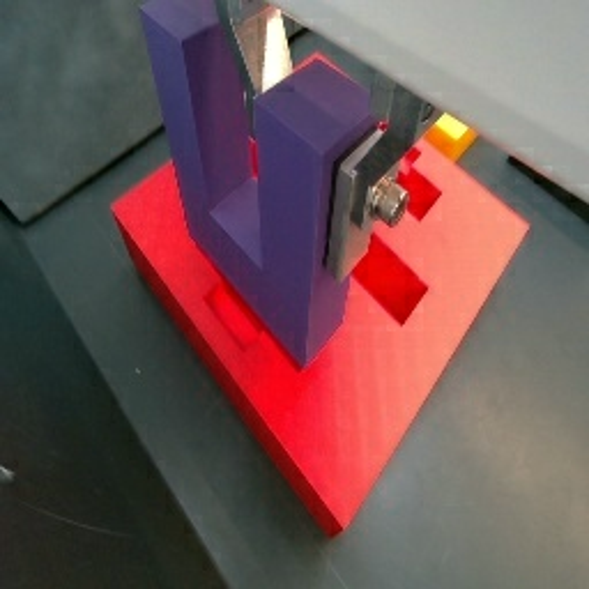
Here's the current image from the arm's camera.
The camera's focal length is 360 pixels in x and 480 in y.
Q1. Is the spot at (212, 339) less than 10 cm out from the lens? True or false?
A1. False

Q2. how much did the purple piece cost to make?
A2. i can't tell its cost from the photo.

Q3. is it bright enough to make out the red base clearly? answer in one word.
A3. yes

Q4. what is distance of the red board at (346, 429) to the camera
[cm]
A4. Roughly 20.9 cm.

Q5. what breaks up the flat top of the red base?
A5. it has rectangular slots cut into it.

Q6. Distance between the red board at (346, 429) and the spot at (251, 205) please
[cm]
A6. Just about 10.9 cm.

